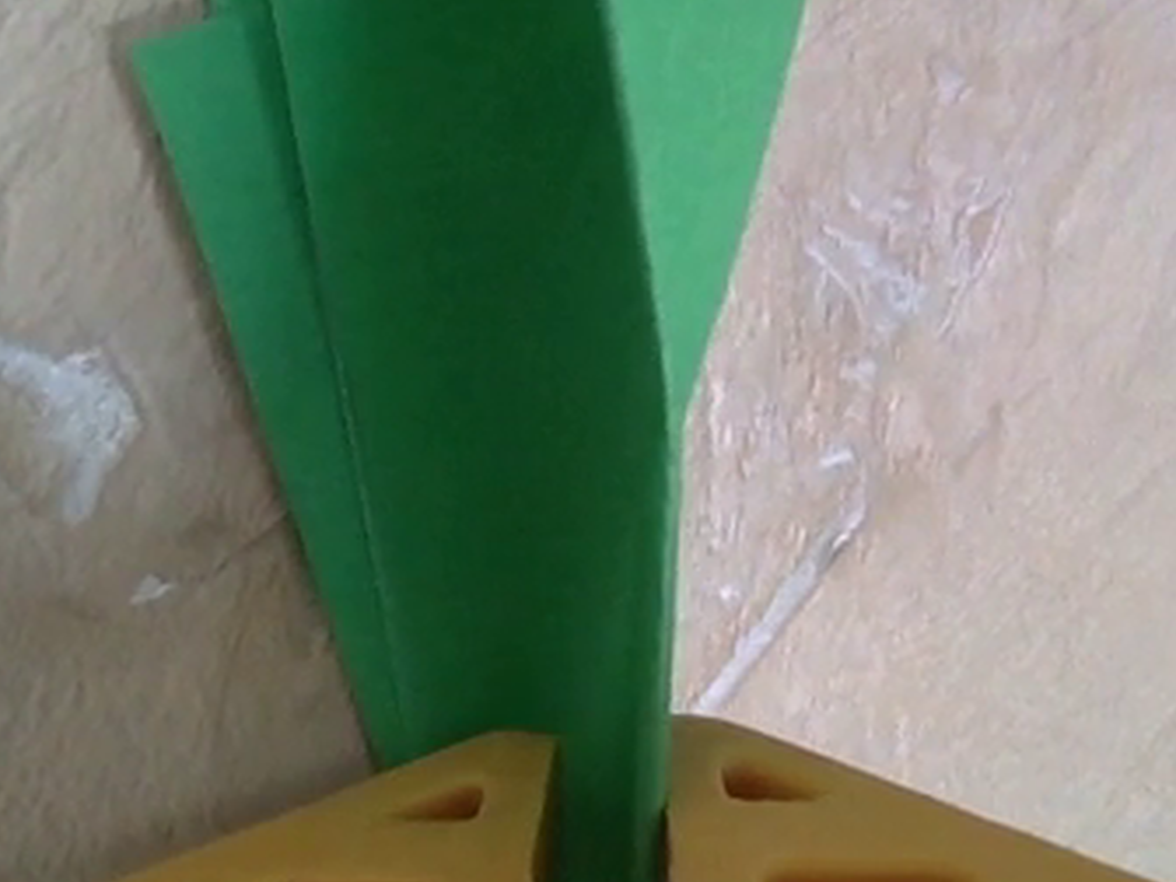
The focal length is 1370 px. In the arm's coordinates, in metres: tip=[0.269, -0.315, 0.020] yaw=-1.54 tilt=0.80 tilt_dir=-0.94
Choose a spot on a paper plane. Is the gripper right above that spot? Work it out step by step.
Paper plane: pixel (491, 47)
Going straight down, the gripper lands at: (549, 759)
Error right in the picture ≈ -0.013 m
Error up in the picture ≈ 0.048 m
Picture right, in the arm's axes = (cos(yaw), sin(yaw)) = (cos(-1.54), sin(-1.54)) = (0.031, -1.000)
Picture up, in the arm's axes = (-sin(yaw), cos(yaw)) = (1.000, 0.031)
Move = error right · picture right + error up · picture up = -0.013 · (0.031, -1.000) + 0.048 · (1.000, 0.031) = (0.048, 0.014) m
New position = tip + move = (0.269, -0.315) + (0.048, 0.014) = (0.317, -0.301) m
Length of the move = √(0.048² + 0.014²) = 0.050 m
Lined up (within 0.02 m)? 0.050 ≥ 0.02, so no
